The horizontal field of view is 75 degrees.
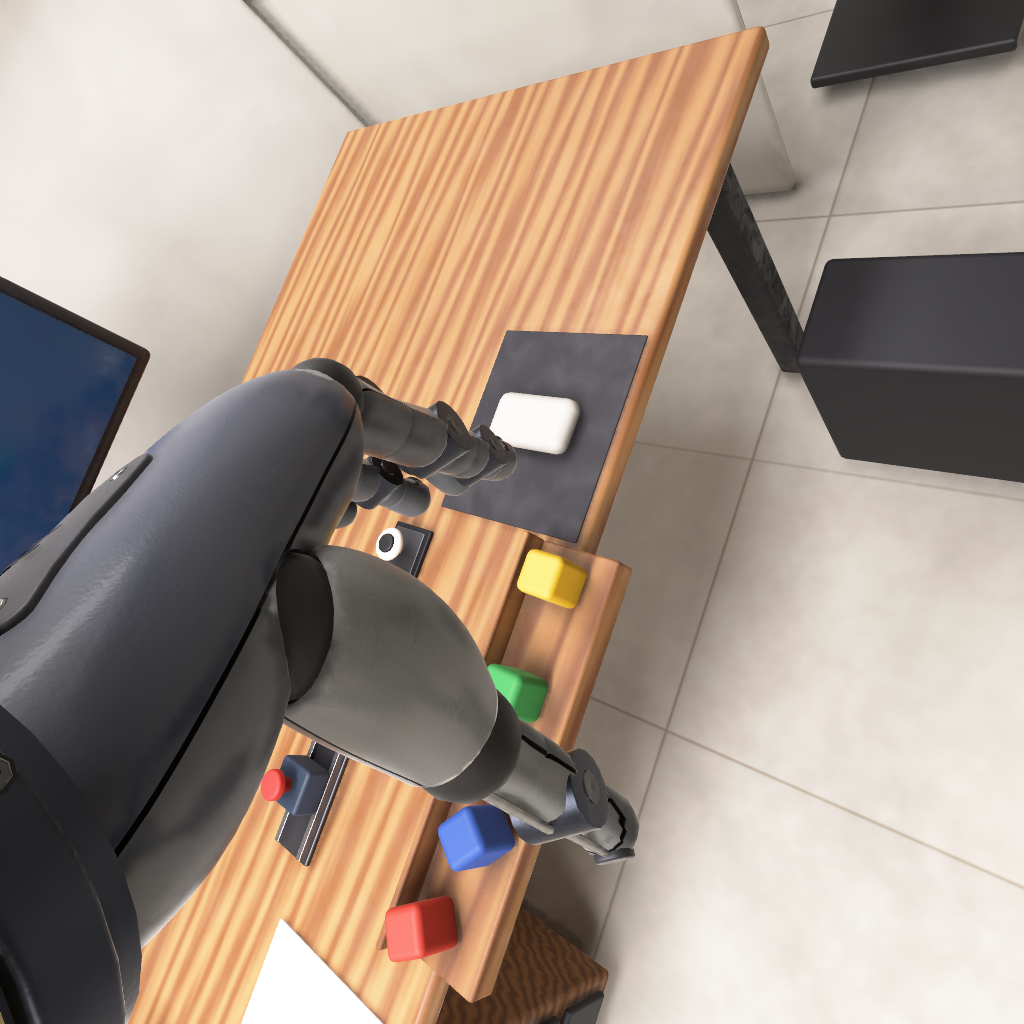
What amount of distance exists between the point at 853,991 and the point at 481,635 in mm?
909

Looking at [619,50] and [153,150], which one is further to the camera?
[153,150]

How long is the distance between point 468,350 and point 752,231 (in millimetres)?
525

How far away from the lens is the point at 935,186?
1.407 metres

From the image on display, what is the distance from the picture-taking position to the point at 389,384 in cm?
103.9

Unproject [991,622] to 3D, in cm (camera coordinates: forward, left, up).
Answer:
(113.0, -80.7, -18.6)

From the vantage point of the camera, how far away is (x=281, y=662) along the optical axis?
0.290 feet

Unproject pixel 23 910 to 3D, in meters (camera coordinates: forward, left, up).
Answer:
(0.054, 0.039, -0.032)

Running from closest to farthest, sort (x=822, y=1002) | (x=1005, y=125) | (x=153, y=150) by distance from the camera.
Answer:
(x=822, y=1002)
(x=1005, y=125)
(x=153, y=150)

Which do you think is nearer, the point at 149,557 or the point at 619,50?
the point at 149,557

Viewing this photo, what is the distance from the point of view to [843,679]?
122.8 cm

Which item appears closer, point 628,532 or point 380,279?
point 380,279

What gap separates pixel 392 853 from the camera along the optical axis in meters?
0.774

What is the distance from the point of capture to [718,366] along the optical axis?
1.566m

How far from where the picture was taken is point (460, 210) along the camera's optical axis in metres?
1.071

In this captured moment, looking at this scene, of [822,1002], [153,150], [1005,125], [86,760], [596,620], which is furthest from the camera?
[153,150]

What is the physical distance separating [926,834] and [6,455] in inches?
60.83

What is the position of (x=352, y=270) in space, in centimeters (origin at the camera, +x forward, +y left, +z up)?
(119.7, 28.4, 43.0)

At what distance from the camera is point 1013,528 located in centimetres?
115.3

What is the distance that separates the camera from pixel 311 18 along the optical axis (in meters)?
1.591

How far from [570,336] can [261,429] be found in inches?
30.84

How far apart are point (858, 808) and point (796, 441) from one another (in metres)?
0.706

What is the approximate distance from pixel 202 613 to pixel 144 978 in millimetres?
1180
